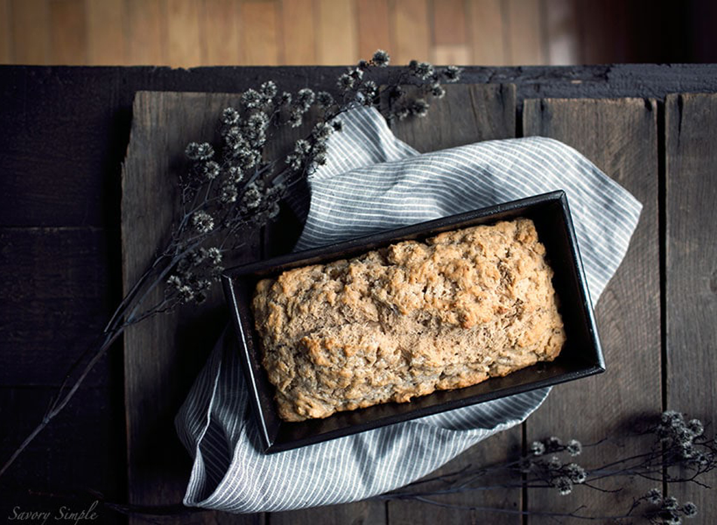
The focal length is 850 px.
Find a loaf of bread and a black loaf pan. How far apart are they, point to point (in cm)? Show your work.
Loaf of bread: pixel (407, 320), depth ≈ 59.5 cm
Black loaf pan: pixel (492, 389), depth ≈ 60.5 cm
Gap across the image ≈ 7.9 cm
Depth gap = 60.5 − 59.5 = 1.0 cm
Distance = √(gap across the image² + depth gap²) = √(7.9² + 1.0²) = 8.0 cm
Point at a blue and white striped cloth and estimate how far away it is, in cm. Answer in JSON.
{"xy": [359, 209], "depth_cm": 64.8}
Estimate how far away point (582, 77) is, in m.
0.71
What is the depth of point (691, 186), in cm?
69.8
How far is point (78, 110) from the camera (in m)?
0.70
